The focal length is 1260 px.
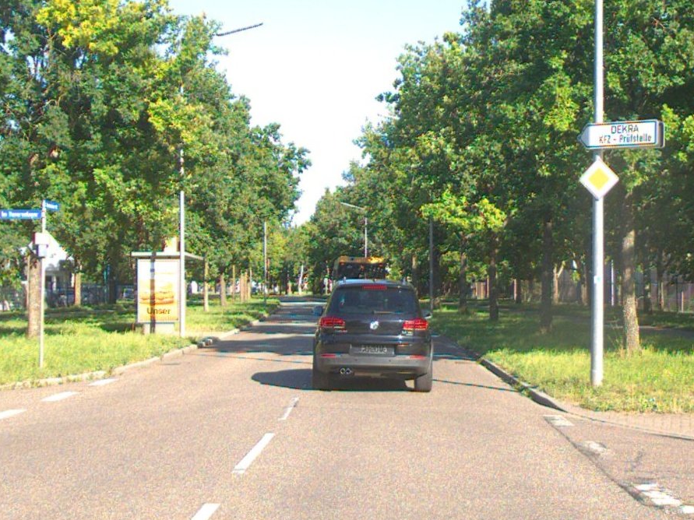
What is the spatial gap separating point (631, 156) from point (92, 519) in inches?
596

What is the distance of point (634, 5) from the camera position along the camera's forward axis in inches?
834

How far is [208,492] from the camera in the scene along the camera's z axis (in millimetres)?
9603

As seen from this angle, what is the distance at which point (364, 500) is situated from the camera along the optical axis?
9.12 metres

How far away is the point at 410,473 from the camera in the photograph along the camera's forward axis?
10610 mm

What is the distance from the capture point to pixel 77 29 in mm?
29190

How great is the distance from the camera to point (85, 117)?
2857 cm

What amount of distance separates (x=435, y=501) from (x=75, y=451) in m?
4.47

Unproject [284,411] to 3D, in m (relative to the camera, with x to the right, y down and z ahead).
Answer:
(-0.78, 1.82, 15.91)

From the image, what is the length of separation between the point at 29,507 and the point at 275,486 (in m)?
1.86

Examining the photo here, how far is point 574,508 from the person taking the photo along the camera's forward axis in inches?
347

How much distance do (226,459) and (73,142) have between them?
17.2 metres

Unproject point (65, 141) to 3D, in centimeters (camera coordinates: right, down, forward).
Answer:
(-600, -240, 2735)

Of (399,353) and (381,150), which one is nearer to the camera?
(399,353)

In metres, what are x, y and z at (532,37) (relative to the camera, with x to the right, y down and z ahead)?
(3.29, -3.76, 22.23)

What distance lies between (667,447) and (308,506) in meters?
5.00

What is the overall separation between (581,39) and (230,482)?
15.7m

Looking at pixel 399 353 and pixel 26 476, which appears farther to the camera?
pixel 399 353

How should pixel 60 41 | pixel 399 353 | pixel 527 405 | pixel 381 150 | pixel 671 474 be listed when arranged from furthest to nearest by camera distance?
pixel 381 150 → pixel 60 41 → pixel 399 353 → pixel 527 405 → pixel 671 474

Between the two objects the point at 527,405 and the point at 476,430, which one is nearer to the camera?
the point at 476,430

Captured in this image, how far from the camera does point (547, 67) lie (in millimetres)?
22663

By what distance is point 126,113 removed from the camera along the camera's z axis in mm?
27734

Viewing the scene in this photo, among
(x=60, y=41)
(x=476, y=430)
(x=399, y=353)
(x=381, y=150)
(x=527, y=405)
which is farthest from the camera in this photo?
(x=381, y=150)
